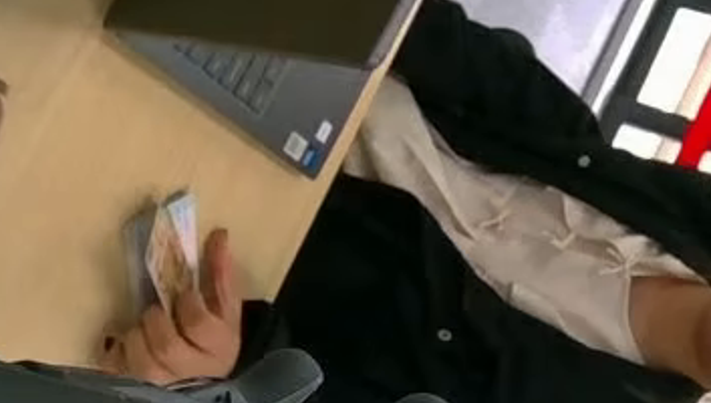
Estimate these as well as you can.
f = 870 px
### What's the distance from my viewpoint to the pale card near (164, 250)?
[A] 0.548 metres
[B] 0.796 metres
A

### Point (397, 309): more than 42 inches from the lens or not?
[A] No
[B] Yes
A

